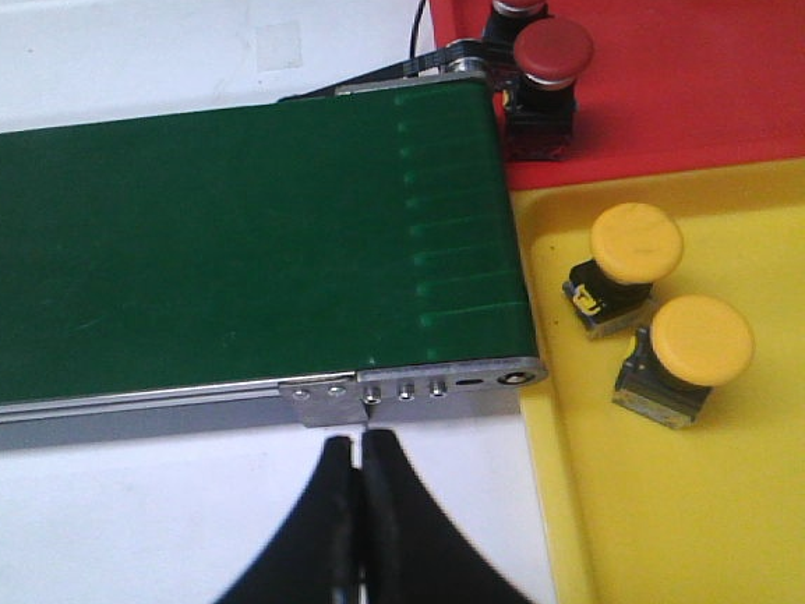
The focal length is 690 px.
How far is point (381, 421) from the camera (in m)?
0.352
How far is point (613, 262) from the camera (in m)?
0.289
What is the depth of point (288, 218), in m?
0.323
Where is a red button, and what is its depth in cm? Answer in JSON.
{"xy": [555, 49], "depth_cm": 33.4}
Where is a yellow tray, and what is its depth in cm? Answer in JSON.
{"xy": [675, 527], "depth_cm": 31.3}
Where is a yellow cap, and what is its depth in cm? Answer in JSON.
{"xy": [703, 343], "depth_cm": 27.0}
